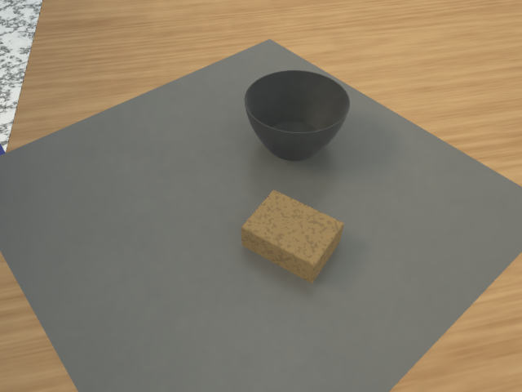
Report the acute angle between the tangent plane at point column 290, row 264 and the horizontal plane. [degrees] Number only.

90

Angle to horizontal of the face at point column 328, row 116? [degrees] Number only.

64

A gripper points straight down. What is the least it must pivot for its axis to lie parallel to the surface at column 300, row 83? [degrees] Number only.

15

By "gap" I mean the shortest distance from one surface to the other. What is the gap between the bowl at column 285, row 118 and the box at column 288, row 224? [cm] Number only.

4

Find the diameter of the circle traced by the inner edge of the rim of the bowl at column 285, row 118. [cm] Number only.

9

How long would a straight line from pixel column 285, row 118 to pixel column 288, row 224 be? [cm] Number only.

15

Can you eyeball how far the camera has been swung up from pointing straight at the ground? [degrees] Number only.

42

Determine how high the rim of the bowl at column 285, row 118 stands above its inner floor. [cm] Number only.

5

